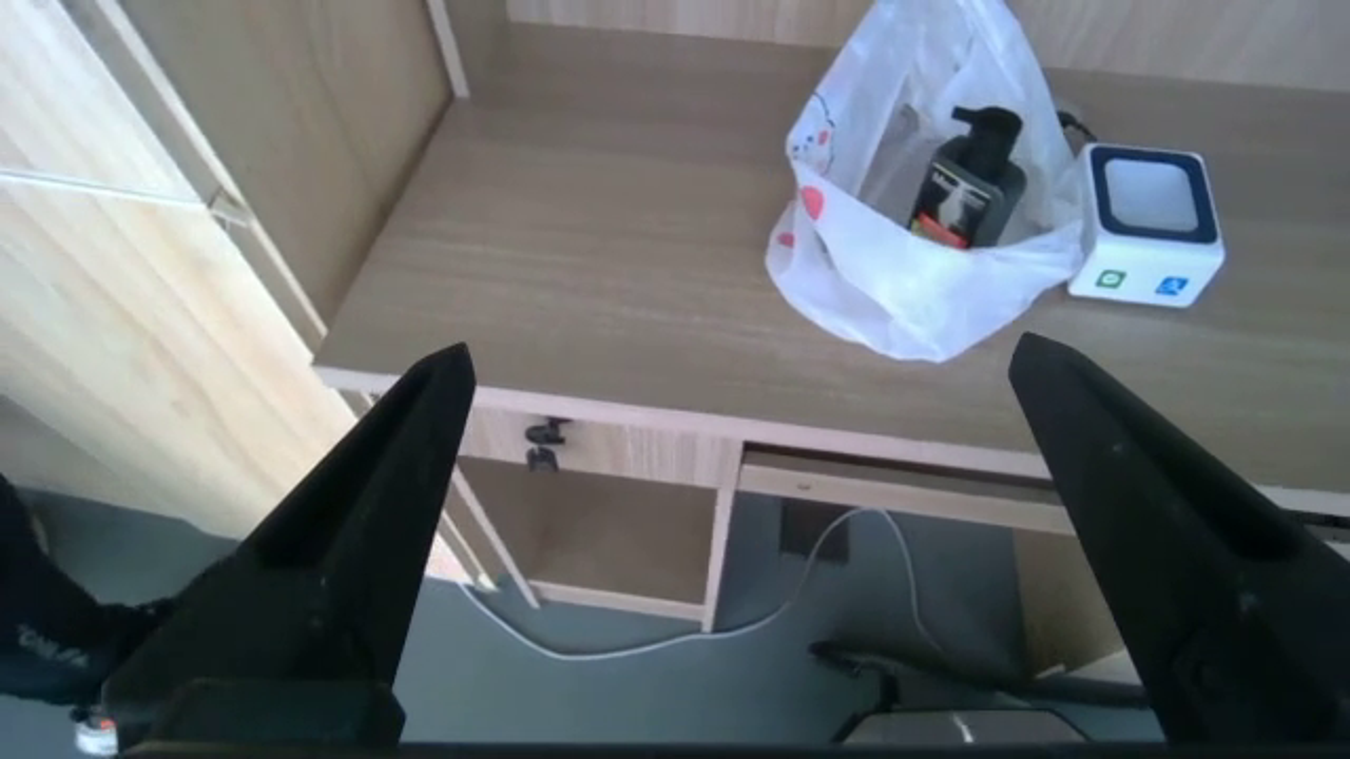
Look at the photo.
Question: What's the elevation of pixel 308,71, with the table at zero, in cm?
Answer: 12.4 cm.

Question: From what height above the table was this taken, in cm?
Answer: 41.3 cm.

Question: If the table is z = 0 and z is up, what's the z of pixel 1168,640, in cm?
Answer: 32.4 cm.

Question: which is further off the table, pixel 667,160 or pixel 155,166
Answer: Pixel 155,166.

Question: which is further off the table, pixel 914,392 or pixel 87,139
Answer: Pixel 87,139.

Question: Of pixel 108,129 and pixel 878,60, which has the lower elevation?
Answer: Pixel 878,60.

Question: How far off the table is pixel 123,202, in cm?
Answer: 10.0 cm.

